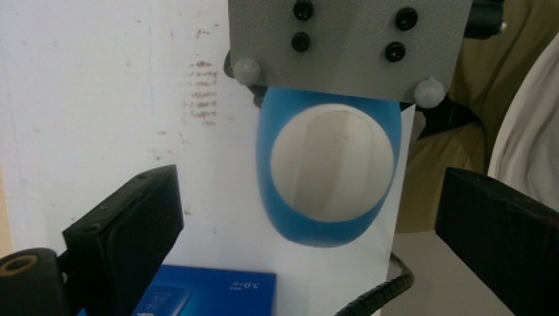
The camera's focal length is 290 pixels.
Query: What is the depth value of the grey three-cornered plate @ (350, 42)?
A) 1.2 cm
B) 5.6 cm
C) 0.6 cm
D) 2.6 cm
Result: B
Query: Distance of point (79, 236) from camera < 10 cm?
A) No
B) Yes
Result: B
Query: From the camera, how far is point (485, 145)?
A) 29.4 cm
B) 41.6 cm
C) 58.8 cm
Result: B
